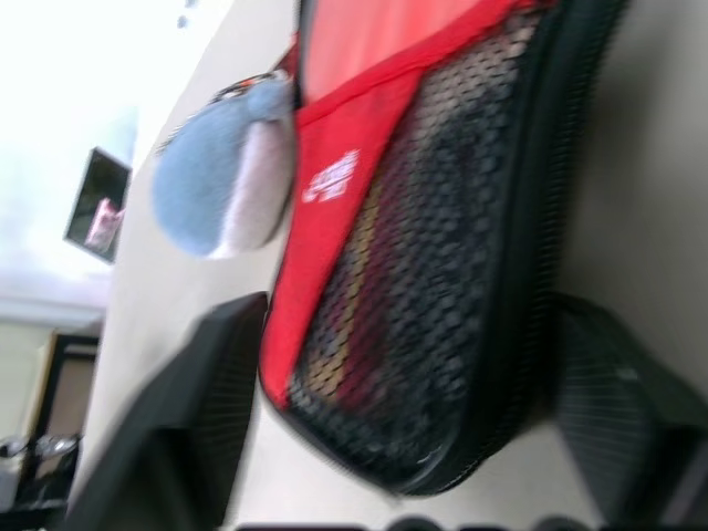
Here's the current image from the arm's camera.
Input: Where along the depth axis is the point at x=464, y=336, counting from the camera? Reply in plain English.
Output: From where the picture was taken, the point at x=464, y=336 is about 8.4 centimetres away.
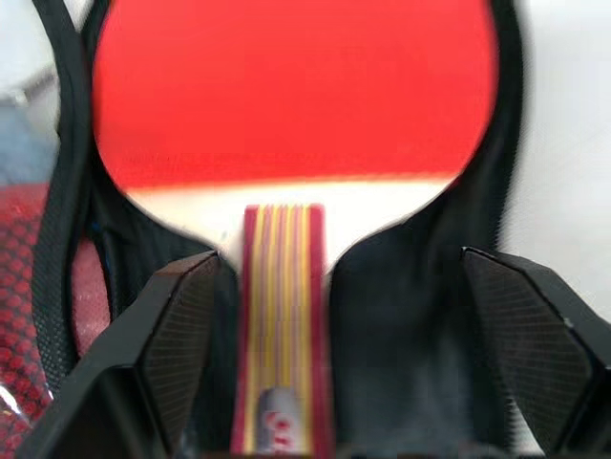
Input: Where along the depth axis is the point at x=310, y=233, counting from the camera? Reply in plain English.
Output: From where the picture was taken, the point at x=310, y=233 is about 12.0 centimetres away.
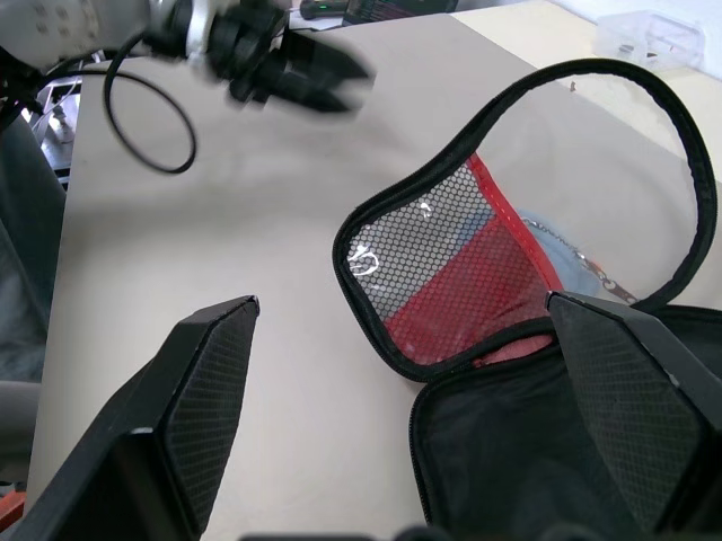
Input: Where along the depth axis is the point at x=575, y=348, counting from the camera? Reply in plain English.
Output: From where the picture was taken, the point at x=575, y=348 is about 9.4 centimetres away.
